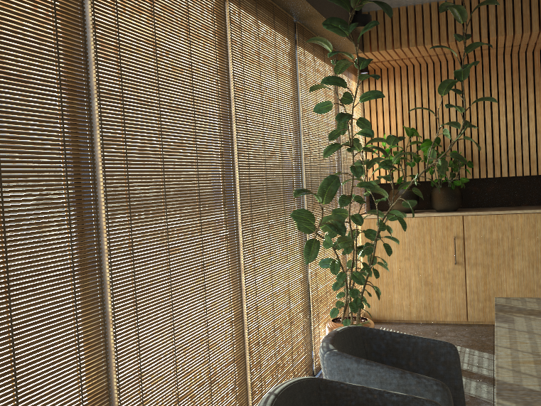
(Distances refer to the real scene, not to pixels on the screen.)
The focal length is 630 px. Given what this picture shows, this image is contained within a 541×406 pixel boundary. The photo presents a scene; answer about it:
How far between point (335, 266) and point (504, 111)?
3.48m

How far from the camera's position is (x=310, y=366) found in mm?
5305

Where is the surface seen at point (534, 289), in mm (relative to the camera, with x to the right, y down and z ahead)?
(2874, 938, 6846)

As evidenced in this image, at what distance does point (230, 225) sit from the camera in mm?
3836

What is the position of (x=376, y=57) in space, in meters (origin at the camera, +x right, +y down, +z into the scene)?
(1.20, -1.65, 7.18)

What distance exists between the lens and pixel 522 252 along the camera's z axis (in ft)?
22.5

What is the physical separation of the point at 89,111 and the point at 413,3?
4888 mm

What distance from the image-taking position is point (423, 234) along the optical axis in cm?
722

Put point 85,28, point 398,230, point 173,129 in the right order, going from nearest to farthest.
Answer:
point 85,28 < point 173,129 < point 398,230

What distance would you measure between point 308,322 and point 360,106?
3439mm

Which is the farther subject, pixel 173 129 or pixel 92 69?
pixel 173 129

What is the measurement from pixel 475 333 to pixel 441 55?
313cm

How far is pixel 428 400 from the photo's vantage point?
8.05 feet

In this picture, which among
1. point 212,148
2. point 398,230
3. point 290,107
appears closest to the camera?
point 212,148

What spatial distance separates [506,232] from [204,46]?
4620 mm

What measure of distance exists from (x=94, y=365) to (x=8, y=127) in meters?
0.99

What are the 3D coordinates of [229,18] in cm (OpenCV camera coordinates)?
(-26, -115, 396)

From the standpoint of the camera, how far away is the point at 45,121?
2.28m

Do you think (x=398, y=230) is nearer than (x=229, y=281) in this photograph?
No

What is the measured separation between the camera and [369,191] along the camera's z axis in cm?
597

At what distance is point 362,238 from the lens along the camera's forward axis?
7456 mm

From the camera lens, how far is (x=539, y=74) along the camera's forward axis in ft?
23.9

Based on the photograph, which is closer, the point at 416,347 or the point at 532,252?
the point at 416,347
